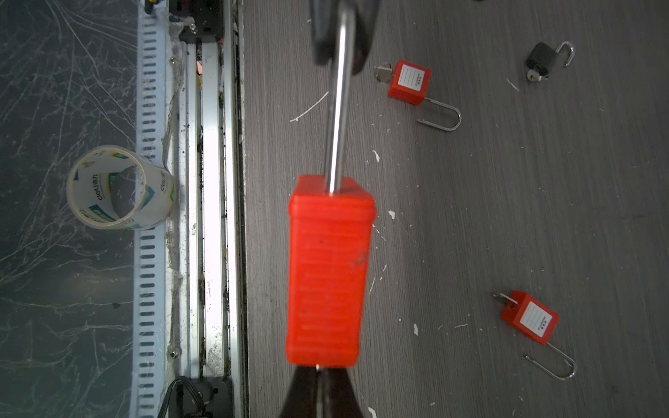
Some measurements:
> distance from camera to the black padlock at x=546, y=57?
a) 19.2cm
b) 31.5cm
b) 31.5cm
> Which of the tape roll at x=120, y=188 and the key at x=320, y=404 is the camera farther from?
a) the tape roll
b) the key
a) the tape roll
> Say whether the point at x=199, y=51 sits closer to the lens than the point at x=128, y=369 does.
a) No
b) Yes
a) No
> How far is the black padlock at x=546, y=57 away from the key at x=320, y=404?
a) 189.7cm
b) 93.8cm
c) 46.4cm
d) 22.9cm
c) 46.4cm
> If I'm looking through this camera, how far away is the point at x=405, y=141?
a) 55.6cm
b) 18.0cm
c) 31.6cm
c) 31.6cm
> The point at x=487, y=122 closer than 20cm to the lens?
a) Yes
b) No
b) No
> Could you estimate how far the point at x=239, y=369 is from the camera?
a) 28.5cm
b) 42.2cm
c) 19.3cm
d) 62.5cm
a) 28.5cm
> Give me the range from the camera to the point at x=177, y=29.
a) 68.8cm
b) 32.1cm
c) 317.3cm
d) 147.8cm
b) 32.1cm
